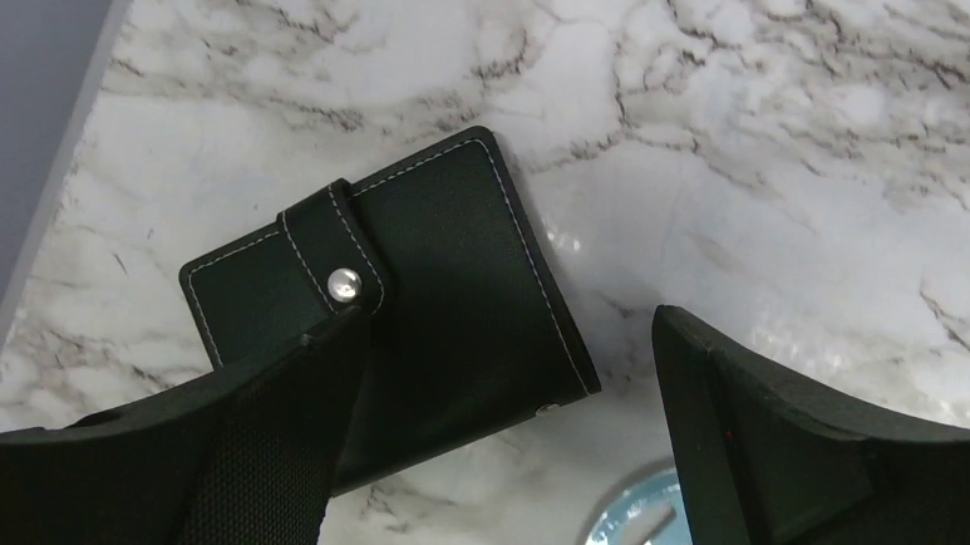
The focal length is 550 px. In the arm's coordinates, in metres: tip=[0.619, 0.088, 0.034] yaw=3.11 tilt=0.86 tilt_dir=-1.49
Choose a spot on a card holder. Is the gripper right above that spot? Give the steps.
Card holder: at (478, 356)
Spot straight below the gripper: (512, 316)
Gap right in the image ≈ -0.010 m
Gap up in the image ≈ -0.011 m
Image right, in the arm's axes = (cos(yaw), sin(yaw)) = (cos(3.11), sin(3.11)) = (-1.000, 0.032)
Image up, in the arm's axes = (-sin(yaw), cos(yaw)) = (-0.032, -1.000)
Move = gap right × image right + gap up × image up = -0.010 × (-1.000, 0.032) + (-0.011) × (-0.032, -1.000) = (0.010, 0.011) m
New position = tip + move = (0.619, 0.088) + (0.010, 0.011) = (0.629, 0.099) m
Length of the move = √(0.010² + 0.011²) = 0.015 m
Lined up (within 0.02 m)? 0.015 < 0.02, so yes
